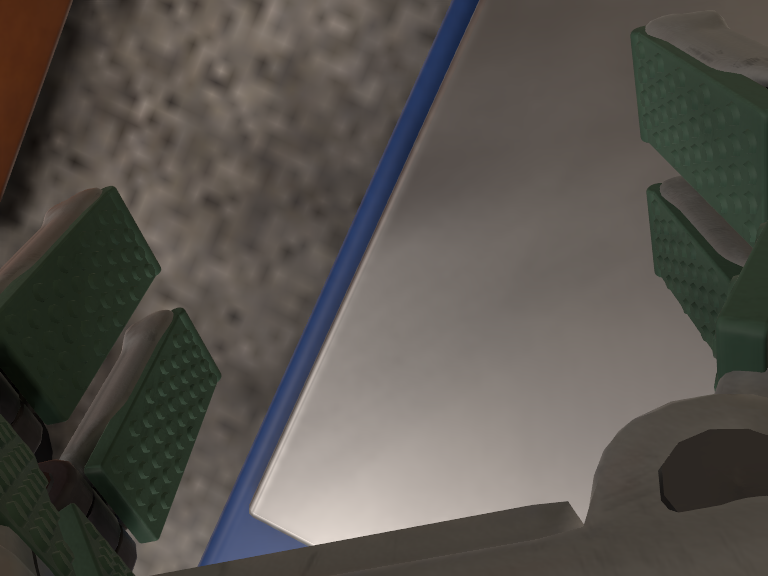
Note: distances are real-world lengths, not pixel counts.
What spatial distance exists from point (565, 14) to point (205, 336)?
0.17 m

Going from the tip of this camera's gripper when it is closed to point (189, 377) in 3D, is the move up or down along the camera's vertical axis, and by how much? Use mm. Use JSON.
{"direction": "down", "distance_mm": 27}

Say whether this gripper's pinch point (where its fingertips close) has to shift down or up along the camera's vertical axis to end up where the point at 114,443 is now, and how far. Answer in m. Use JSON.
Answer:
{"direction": "down", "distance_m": 0.035}

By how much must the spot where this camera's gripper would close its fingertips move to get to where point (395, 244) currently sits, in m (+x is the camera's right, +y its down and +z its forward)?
(0.001, -0.004, 0.067)

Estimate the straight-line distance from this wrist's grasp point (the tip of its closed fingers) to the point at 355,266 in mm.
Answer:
82

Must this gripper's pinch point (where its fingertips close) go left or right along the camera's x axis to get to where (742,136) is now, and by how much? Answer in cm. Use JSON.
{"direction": "right", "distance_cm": 4.1}

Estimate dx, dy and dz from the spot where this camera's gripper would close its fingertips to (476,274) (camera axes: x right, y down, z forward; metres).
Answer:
(0.025, 0.005, 0.065)

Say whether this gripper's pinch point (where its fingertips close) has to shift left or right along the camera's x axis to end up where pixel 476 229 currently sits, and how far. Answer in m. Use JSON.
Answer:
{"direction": "right", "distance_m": 0.025}

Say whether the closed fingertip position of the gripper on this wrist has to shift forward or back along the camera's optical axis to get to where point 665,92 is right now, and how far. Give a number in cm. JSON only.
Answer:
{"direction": "back", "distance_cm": 2.5}

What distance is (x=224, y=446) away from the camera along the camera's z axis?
26.6cm

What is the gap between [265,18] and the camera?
9.70 inches

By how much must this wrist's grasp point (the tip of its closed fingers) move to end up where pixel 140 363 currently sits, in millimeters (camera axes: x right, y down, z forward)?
(-49, 23, 0)

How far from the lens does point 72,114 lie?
0.855ft

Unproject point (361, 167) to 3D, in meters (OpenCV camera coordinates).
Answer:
(-0.008, -0.045, 0.247)

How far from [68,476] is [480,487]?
12.7 cm

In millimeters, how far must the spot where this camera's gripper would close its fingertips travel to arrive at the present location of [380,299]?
71

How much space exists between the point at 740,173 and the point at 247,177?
19.7cm

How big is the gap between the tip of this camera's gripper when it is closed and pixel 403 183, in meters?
0.07

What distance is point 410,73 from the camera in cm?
24.1

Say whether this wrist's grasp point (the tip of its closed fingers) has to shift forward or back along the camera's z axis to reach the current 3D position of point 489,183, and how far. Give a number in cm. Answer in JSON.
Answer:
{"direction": "forward", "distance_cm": 6.2}
